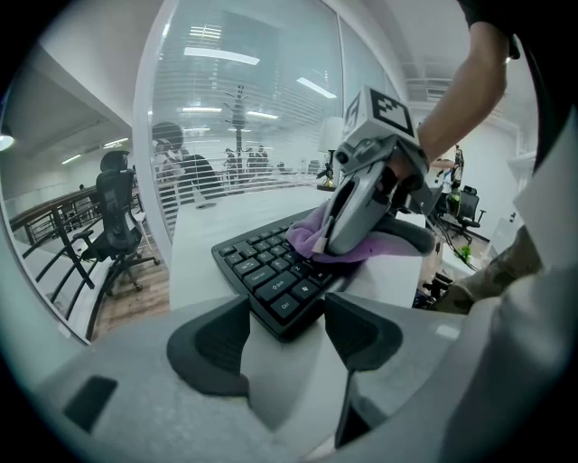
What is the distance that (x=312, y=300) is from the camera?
0.406 feet

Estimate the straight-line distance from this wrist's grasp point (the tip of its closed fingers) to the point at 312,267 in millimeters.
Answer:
41

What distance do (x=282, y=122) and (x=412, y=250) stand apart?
728 mm

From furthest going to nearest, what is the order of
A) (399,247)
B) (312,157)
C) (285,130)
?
(312,157), (285,130), (399,247)

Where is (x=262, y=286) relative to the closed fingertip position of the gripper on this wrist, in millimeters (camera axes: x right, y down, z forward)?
(-33, 0, 11)

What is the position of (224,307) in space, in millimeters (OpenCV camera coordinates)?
(-38, 45, 68)

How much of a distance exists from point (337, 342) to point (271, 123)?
0.747m

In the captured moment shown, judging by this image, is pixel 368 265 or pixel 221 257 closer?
pixel 221 257

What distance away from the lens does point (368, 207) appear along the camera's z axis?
0.114m

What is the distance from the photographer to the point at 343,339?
0.207 feet

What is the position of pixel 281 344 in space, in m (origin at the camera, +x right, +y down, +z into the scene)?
(-0.006, 0.092, 0.090)

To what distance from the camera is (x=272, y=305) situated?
102mm

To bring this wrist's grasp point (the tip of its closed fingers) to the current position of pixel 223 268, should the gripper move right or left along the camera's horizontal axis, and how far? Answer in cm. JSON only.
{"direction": "left", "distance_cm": 7.9}

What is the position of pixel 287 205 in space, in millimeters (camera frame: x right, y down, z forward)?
(-6, -73, 422)

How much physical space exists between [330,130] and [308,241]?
67.5cm

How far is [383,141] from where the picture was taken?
109 millimetres

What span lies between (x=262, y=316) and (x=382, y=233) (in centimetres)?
14.0

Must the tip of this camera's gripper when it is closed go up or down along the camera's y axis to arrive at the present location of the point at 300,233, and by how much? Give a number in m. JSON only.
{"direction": "up", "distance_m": 0.048}

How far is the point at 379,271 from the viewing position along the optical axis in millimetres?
169

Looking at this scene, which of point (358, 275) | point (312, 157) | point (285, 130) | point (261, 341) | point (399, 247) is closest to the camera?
point (261, 341)

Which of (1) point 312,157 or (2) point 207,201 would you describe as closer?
(2) point 207,201

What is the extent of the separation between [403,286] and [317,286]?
4.86 inches

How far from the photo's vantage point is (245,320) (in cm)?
8.3

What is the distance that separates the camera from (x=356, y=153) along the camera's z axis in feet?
0.460

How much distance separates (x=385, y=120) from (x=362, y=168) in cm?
5.7

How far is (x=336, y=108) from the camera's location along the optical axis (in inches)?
28.45
